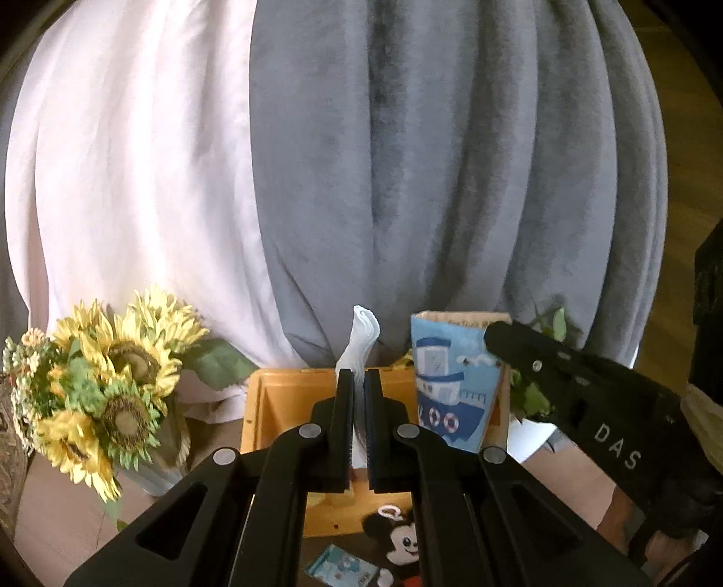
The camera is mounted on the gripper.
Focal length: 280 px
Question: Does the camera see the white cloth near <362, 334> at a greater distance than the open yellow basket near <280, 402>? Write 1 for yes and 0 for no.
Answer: 0

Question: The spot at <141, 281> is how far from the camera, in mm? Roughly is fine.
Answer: 278 millimeters

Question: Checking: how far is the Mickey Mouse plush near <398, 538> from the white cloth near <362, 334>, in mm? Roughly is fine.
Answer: 287 millimeters

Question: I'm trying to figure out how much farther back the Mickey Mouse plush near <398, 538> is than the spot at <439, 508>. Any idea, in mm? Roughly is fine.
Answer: 189 millimeters

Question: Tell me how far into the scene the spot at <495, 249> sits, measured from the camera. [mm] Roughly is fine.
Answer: 301 millimeters

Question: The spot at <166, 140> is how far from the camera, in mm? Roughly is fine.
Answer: 206 millimeters

